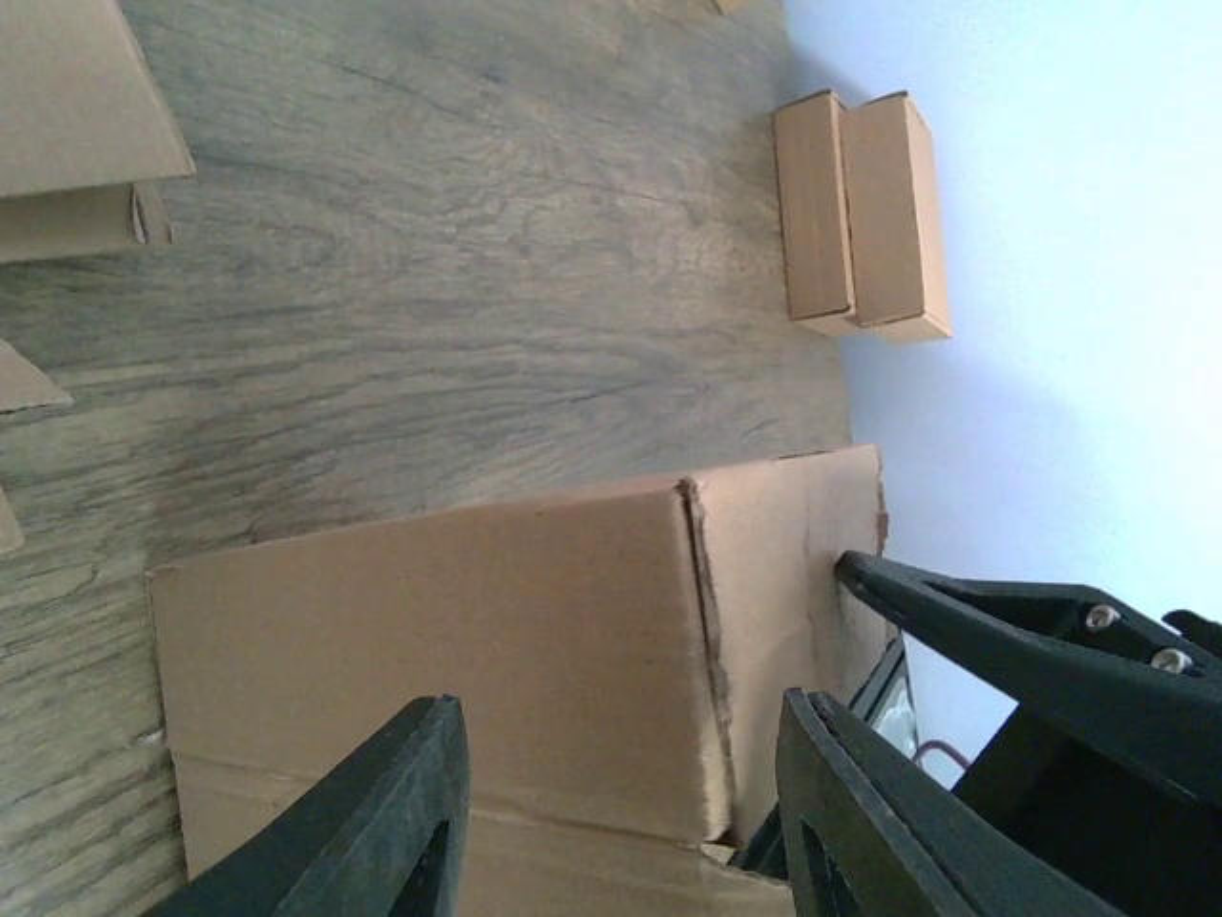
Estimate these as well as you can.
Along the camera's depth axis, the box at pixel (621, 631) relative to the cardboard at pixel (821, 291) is closer.
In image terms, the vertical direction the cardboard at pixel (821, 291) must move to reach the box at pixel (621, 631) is down.
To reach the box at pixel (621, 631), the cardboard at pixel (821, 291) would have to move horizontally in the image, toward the left.
